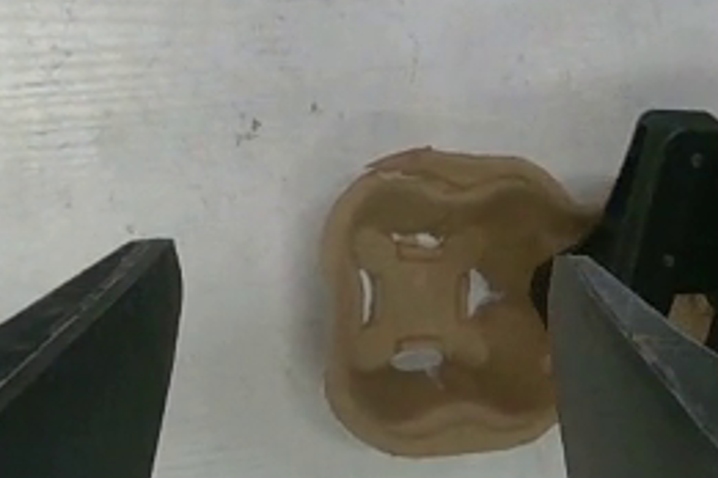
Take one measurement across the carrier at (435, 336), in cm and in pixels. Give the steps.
Physical size ≈ 10.9 cm
Edge pixels: (410, 458), (474, 154)
Size in pixels = √((474 - 410)² + (458 - 154)²) = 311 px
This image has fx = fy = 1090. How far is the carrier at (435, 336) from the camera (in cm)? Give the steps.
Distance = focal length × physical size / size in pixels = 1090 × 10.9 / 311 = 38.2 cm
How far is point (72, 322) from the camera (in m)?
0.11
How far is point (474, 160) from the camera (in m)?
0.39
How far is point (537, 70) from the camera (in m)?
0.45
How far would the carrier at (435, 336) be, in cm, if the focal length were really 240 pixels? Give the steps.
Distance = focal length × physical size / size in pixels = 240 × 10.9 / 311 = 8.4 cm
